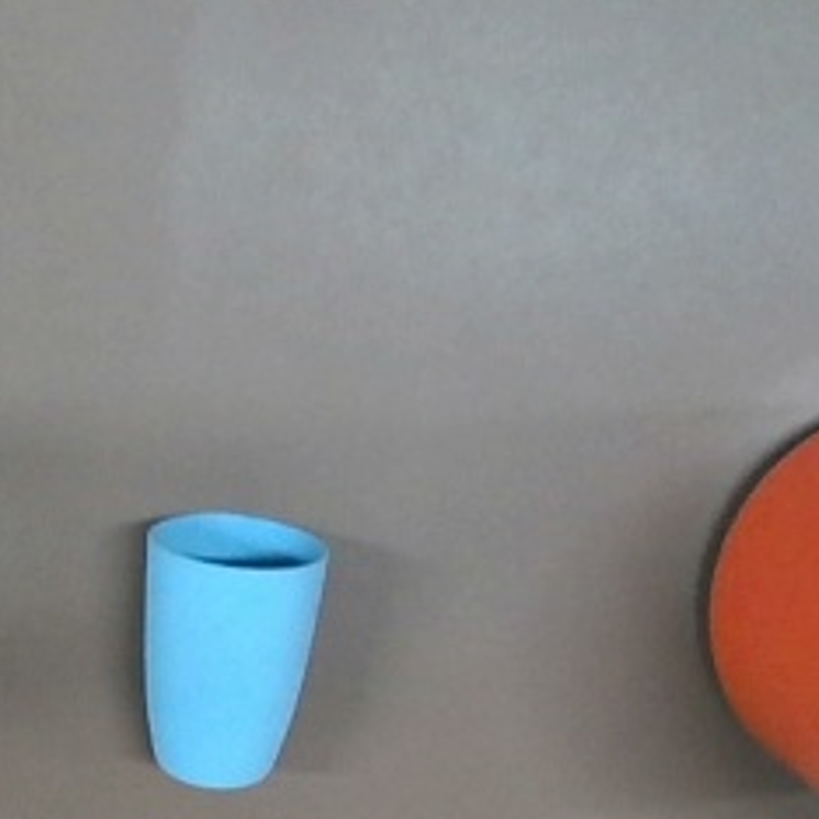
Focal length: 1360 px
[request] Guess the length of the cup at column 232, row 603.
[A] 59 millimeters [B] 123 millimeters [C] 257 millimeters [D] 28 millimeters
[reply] B
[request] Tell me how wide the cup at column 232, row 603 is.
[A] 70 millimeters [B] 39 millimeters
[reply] A
